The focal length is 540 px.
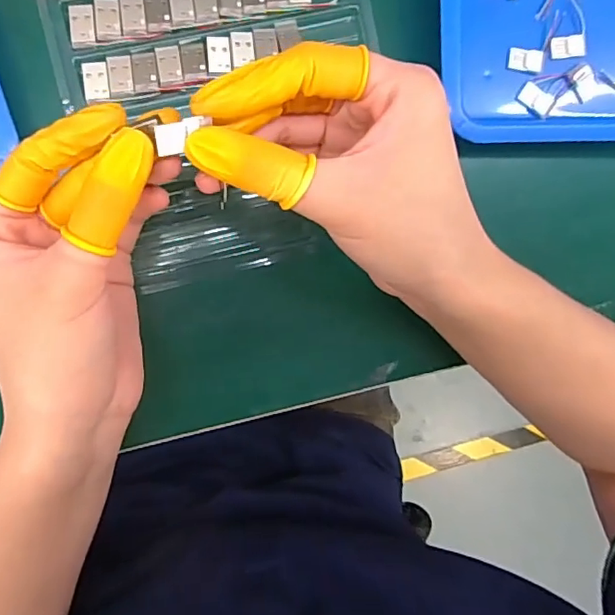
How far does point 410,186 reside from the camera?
18.7 centimetres

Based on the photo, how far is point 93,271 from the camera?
178 mm

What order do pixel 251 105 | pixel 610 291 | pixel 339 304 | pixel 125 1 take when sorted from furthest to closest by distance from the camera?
pixel 610 291, pixel 339 304, pixel 125 1, pixel 251 105

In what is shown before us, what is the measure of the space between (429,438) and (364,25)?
3.211 ft

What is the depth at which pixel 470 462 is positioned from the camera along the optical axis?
1201 millimetres

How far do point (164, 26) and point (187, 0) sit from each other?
0.058ft

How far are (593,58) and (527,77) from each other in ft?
0.138

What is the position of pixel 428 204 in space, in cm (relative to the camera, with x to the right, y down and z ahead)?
(4.2, -3.7, 19.0)

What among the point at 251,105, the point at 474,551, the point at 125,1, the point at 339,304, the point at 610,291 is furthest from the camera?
the point at 474,551

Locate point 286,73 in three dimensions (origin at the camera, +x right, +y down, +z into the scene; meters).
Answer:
(-0.007, -0.080, 0.173)

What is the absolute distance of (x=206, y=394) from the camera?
0.950 ft

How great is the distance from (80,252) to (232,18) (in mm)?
154

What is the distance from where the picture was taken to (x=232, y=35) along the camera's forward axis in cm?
25.2

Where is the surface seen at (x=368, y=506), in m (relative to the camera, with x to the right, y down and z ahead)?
(0.038, 0.127, 0.378)

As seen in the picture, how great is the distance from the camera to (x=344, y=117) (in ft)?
0.665

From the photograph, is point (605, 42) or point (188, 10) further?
point (605, 42)

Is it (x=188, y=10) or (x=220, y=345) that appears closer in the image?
(x=188, y=10)

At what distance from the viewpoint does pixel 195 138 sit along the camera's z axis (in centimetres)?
16.9

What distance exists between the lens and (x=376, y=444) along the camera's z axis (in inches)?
19.83

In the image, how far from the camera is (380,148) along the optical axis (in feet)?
0.604

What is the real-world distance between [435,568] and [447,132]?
230mm

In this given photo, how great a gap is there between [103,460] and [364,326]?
14.8 centimetres
